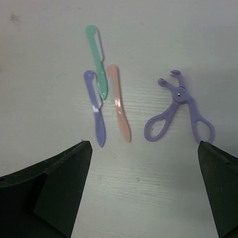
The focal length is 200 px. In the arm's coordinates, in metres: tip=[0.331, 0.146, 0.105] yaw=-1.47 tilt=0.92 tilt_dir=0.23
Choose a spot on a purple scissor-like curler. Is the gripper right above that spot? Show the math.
Purple scissor-like curler: at (179, 95)
Spot straight below the gripper: (158, 138)
Gap right in the image ≈ 0.027 m
Gap up in the image ≈ 0.053 m
Image right, in the arm's axes = (cos(yaw), sin(yaw)) = (cos(-1.47), sin(-1.47)) = (0.101, -0.995)
Image up, in the arm's axes = (-sin(yaw), cos(yaw)) = (0.995, 0.101)
Move = gap right · image right + gap up · image up = 0.027 · (0.101, -0.995) + 0.053 · (0.995, 0.101) = (0.055, -0.022) m
Goal = tip + move = (0.331, 0.146) + (0.055, -0.022) = (0.386, 0.124) m
Distance to move = √(0.055² + (-0.022)²) = 0.059 m
Lined up (within 0.02 m)? 0.059 ≥ 0.02, so no
